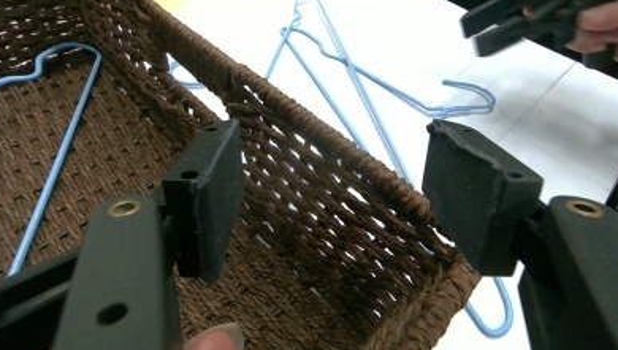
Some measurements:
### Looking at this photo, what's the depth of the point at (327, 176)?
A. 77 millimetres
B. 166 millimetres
B

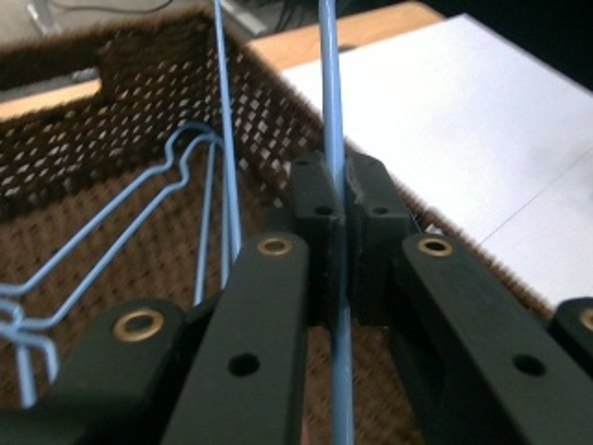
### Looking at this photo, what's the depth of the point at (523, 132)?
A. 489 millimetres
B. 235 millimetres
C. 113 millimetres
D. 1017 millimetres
A

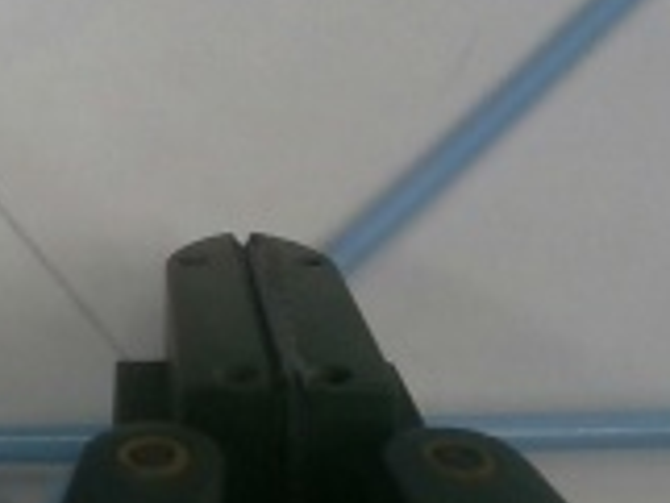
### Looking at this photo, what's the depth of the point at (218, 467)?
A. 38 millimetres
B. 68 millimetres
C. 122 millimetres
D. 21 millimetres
B

